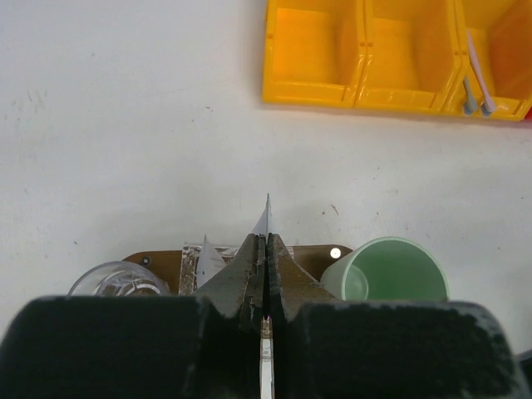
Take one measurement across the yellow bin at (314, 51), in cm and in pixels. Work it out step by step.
Actual span ≈ 11.9 cm
Edges: (265, 49), (365, 54)
Span in pixels = √((365 − 265)² + (54 − 49)²) = 100 px
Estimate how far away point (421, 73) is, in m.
0.462
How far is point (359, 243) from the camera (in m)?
0.414
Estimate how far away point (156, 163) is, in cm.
41.5
